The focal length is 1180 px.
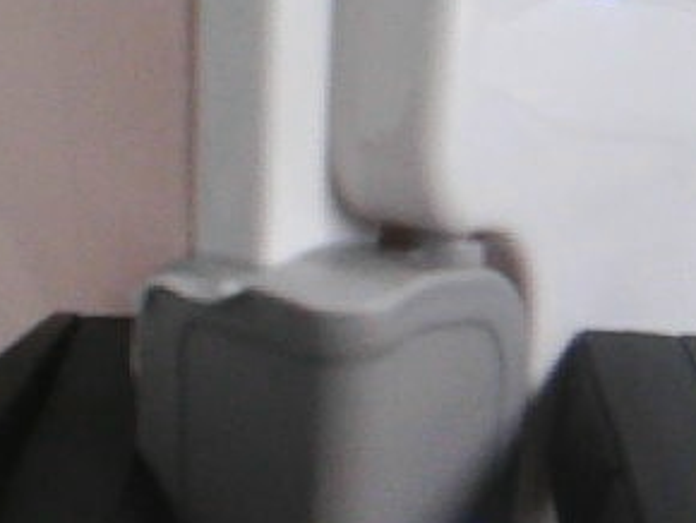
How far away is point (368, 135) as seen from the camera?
3.70 inches

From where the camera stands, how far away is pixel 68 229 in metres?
0.106

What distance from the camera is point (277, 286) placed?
0.091m

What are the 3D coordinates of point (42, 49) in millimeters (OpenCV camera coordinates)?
(-26, -18, 99)

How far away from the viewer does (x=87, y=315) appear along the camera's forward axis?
0.107m

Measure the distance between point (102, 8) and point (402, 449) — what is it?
4.2cm

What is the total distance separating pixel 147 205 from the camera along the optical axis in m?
0.098

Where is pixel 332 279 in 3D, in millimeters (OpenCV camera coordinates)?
(-1, 1, 93)

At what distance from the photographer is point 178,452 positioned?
96mm

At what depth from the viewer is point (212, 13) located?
0.087m

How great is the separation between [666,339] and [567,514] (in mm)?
18

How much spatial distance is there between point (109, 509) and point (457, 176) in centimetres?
3.8

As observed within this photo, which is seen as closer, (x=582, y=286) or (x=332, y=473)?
(x=332, y=473)

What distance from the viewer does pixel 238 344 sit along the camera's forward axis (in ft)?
0.296

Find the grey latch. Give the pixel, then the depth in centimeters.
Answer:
[325,423], 8.7 centimeters

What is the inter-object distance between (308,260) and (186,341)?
0.012m

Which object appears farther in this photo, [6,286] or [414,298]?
[6,286]
